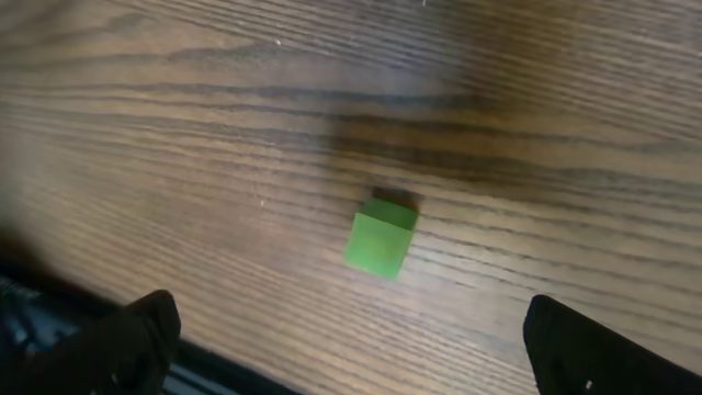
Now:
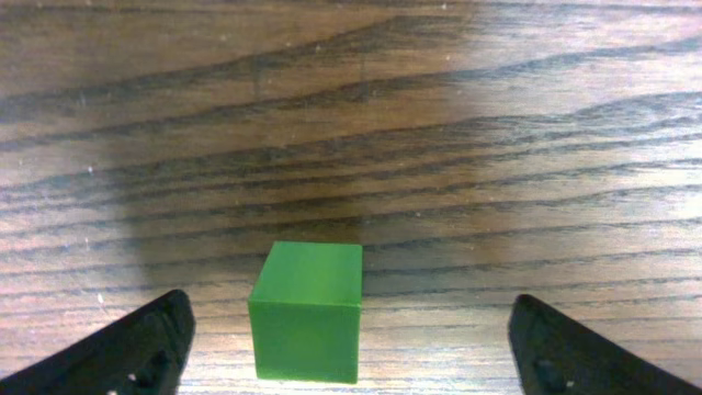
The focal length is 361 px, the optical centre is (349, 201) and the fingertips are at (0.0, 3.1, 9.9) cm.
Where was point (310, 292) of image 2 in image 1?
[387, 219]
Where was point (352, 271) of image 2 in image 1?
[411, 219]
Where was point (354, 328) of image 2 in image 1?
[405, 248]
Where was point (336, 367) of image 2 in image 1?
[389, 264]
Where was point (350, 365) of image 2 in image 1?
[396, 267]
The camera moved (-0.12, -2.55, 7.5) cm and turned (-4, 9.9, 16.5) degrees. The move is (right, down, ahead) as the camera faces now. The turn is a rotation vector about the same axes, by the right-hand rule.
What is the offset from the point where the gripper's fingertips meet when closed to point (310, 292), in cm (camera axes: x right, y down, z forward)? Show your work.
In image 1: (387, 219)
Lens distortion: small
With the camera's turn undone = (387, 219) rotated by (4, -9.9, -16.5) degrees = (325, 191)
Disparity in y = 191 - 292 = -101 px
Pixels from centre = 191 - 201 = -10 px
Depth = (focal length * move down - pixels from centre * move ahead) / disparity = (361 * (-2.55) - (-10) * 7.5) / (-101) = (-920.55 - (-75)) / (-101) = -845.55 / (-101) = 8.4 cm
Right of the camera = (x - centre x) * depth / focal length = (310 - 349) * 8.4 / 361 = -0.9 cm
Down from the camera = (y - centre y) * depth / focal length = (292 - 201) * 8.4 / 361 = 2.1 cm
Offset = (right, down, depth) - fingertips = (-0.9, 2.1, 8.4) - (0.0, 3.1, 9.9) = (-0.9, -1.0, -1.5) cm
Between the fingers? maybe
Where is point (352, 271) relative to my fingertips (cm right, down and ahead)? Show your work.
In image 1: (411, 219)
Lens distortion: small
With the camera's turn undone = (411, 219) rotated by (4, -9.9, -16.5) degrees = (348, 185)
Disparity in y = 185 - 271 = -86 px
Pixels from centre = 185 - 201 = -16 px
Depth = (focal length * move down - pixels from centre * move ahead) / disparity = (361 * (-2.55) - (-16) * 7.5) / (-86) = (-920.55 - (-120)) / (-86) = -800.55 / (-86) = 9.3 cm
Right of the camera = (x - centre x) * depth / focal length = (352 - 349) * 9.3 / 361 = 0.1 cm
Down from the camera = (y - centre y) * depth / focal length = (271 - 201) * 9.3 / 361 = 1.8 cm
Offset = (right, down, depth) - fingertips = (0.1, 1.8, 9.3) - (0.0, 3.1, 9.9) = (0.1, -1.3, -0.6) cm
Between the fingers? maybe
